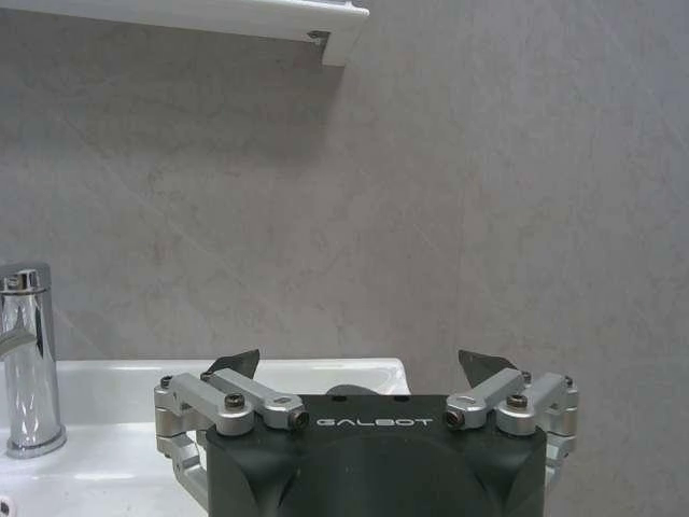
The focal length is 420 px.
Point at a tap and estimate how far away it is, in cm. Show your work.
Position in the image: (27, 341)
Edge pixels: (24, 263), (37, 456)
Apparent size = sqrt((37 - 24)^2 + (456 - 263)^2) = 193 px
True size ≈ 19.5 cm
Distance = focal length * true size / apparent size = 420 * 19.5 / 193 = 42.4 cm
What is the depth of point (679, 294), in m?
0.622
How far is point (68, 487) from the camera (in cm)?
38.8
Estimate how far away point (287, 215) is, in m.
0.517
